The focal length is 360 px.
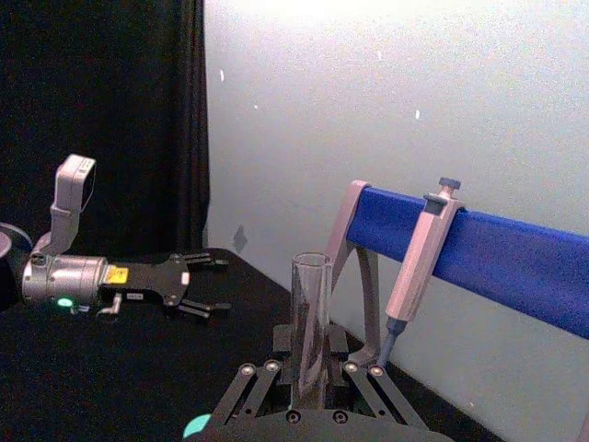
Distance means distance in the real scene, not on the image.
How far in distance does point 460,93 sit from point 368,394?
0.42m

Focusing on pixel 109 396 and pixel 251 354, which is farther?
pixel 251 354

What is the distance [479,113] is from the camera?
1.373 ft

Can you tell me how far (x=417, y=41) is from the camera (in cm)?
47.5

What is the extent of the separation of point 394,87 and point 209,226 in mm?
738

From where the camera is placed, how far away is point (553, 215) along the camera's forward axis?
1.199 feet

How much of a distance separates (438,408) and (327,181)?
15.13 inches

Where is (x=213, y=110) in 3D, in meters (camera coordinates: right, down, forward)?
(-0.217, -0.306, 1.003)

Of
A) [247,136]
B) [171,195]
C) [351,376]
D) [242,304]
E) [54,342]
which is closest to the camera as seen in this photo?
[351,376]

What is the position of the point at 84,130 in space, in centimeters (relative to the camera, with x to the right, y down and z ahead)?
(-52.1, -22.8, 90.1)

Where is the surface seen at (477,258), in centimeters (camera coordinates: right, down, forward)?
(16.0, 3.2, 31.1)

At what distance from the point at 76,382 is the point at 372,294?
397 millimetres

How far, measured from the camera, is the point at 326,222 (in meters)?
0.66

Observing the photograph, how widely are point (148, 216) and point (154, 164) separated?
15.2cm

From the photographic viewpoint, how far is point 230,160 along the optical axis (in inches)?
37.30

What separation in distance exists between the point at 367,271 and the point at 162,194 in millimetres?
756

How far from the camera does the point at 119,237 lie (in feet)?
3.31

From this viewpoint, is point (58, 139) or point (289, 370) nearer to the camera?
point (289, 370)

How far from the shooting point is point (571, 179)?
35.1 centimetres

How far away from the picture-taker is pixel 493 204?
0.41m

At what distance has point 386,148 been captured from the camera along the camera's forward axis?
536 mm

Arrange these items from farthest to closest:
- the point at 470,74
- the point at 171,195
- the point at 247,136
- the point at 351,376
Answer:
the point at 171,195
the point at 247,136
the point at 470,74
the point at 351,376

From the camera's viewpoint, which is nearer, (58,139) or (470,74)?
(470,74)
